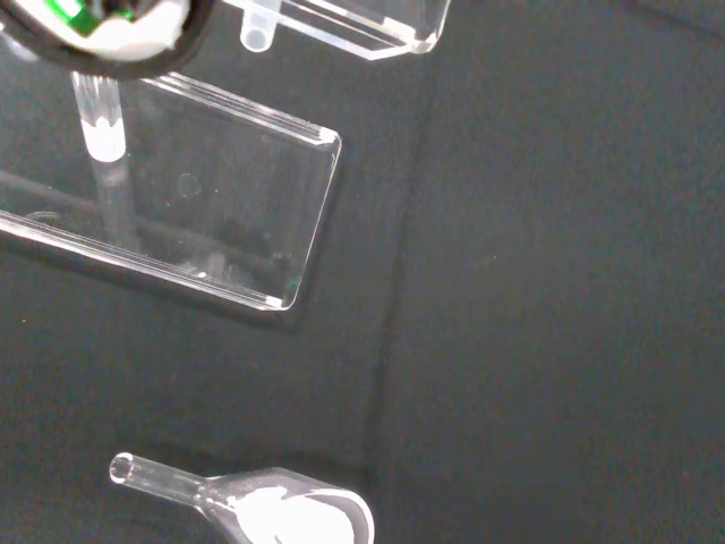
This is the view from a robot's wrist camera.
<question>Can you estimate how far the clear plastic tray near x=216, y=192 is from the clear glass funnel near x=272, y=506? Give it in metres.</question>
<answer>0.142m</answer>
